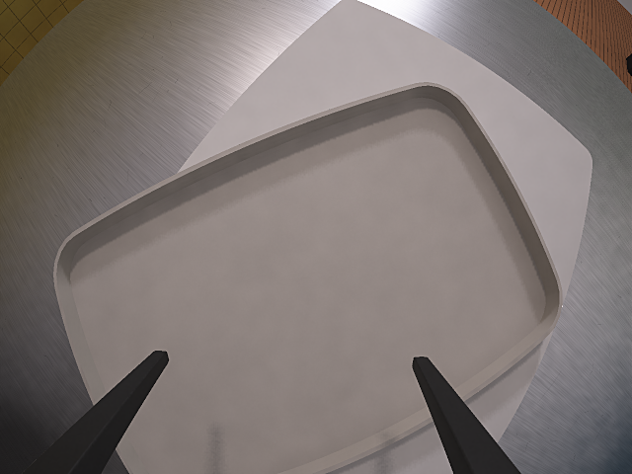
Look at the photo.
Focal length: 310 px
Operator: what depth is pixel (x=244, y=161) at
(Unit: centimeters)
Robot: The camera is 17.5 cm from pixel (x=244, y=161).
Operator: what depth is the tray at (x=310, y=287) at
(Unit: centimeters)
Robot: The camera is 16.1 cm from the tray at (x=310, y=287).
Operator: what depth is pixel (x=603, y=72) at
(Unit: centimeters)
Robot: The camera is 22.6 cm from pixel (x=603, y=72).
Operator: what depth is pixel (x=513, y=25) at
(Unit: centimeters)
Robot: The camera is 22.5 cm from pixel (x=513, y=25).
Operator: what depth is pixel (x=584, y=399) at
(Unit: centimeters)
Robot: The camera is 15.1 cm from pixel (x=584, y=399).
Operator: what depth is pixel (x=186, y=68) at
(Unit: centimeters)
Robot: The camera is 19.4 cm from pixel (x=186, y=68).
Operator: From this vantage point, how far off is pixel (x=240, y=109)? (Unit: centimeters)
Robot: About 18.6 cm.
Operator: Please report the distance between the lens and pixel (x=155, y=228). (Unit: centimeters)
Robot: The depth is 16.5 cm.
